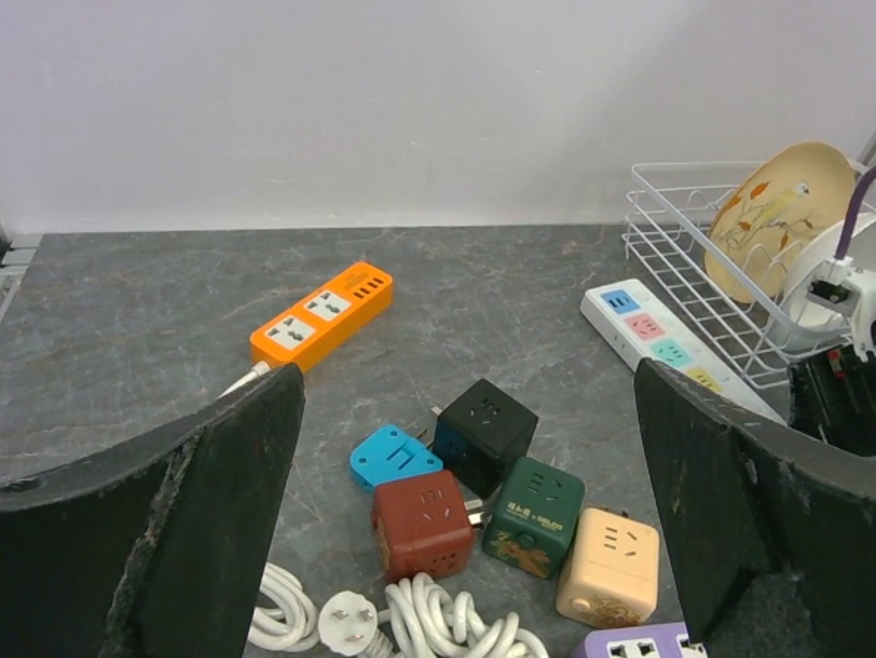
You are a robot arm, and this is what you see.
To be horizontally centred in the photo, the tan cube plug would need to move left.
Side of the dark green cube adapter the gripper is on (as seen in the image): left
